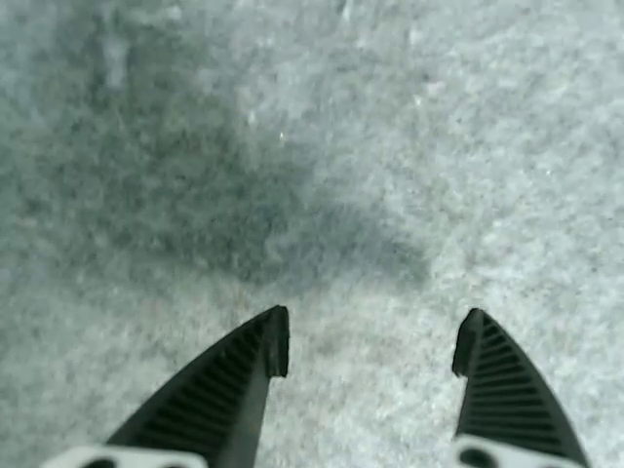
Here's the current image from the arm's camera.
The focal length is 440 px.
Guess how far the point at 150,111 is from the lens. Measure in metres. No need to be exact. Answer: ~0.13 m.
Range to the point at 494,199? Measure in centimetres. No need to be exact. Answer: ~14 cm.
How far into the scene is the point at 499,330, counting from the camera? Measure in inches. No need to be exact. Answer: ~4 in.
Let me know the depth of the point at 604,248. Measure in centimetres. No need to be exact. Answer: ~14 cm.
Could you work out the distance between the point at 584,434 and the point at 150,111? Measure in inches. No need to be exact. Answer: ~7 in.
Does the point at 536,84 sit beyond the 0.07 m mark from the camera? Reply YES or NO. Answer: YES.
